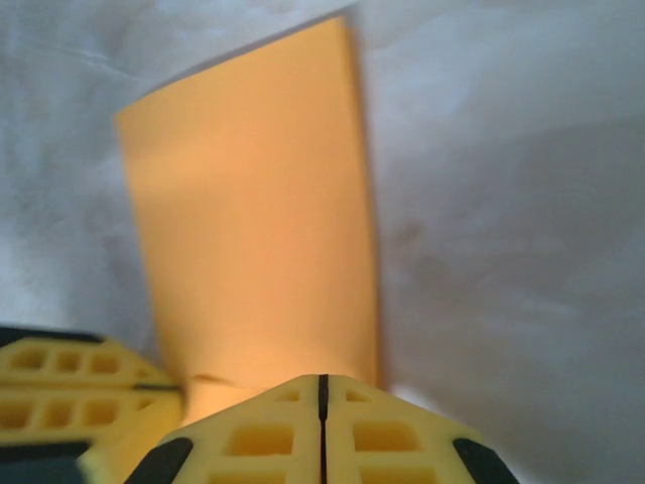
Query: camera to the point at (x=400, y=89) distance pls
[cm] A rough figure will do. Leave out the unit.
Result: 9
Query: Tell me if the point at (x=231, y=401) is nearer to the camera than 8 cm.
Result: no
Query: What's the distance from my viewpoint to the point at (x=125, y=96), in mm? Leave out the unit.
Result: 158
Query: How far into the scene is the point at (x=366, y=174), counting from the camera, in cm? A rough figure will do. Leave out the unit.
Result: 10
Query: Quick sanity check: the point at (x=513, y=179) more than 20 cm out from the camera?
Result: no
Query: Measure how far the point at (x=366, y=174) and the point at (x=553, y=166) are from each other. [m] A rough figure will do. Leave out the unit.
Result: 0.04
